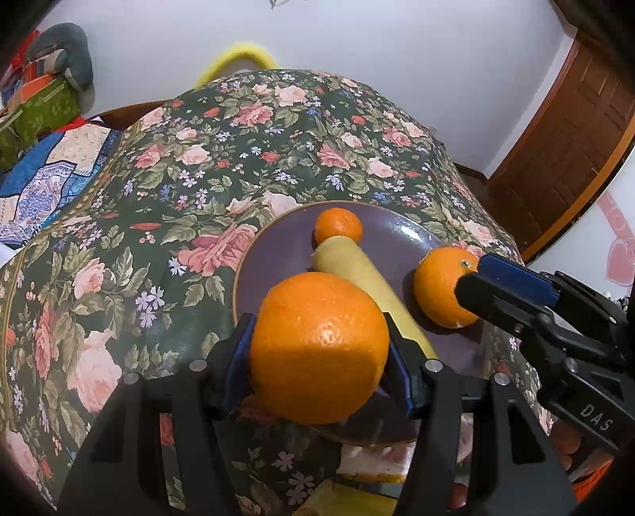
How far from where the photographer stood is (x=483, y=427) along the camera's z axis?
1.90 inches

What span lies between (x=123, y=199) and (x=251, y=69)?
1.084 metres

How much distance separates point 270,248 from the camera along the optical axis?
16.7 cm

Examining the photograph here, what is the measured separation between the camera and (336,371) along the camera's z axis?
70mm

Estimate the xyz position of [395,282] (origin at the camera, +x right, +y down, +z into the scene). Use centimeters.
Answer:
(6.0, 2.1, 18.4)

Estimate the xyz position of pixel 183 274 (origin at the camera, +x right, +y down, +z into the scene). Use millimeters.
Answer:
(-88, 12, 143)

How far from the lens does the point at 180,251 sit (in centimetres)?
15.5

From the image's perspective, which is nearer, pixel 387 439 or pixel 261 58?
pixel 387 439

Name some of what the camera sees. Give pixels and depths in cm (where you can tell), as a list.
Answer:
- yellow banana [357, 266]: 14.3 cm
- small mandarin [338, 224]: 17.3 cm
- dark purple plate [277, 254]: 16.7 cm
- orange [440, 287]: 14.5 cm
- wooden door [576, 139]
- floral tablecloth [238, 158]: 26.7 cm

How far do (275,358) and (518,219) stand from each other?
2171 mm

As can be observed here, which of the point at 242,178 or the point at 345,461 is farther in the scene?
the point at 242,178

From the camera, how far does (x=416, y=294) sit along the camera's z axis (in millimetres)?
163

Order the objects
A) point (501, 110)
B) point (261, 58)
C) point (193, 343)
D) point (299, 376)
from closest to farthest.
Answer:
1. point (299, 376)
2. point (193, 343)
3. point (261, 58)
4. point (501, 110)

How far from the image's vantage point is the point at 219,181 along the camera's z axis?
0.785 ft

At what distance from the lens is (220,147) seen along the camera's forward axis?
10.90 inches

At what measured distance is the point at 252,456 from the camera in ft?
0.299

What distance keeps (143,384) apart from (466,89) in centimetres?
185.0

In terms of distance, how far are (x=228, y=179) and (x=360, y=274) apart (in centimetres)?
18.2
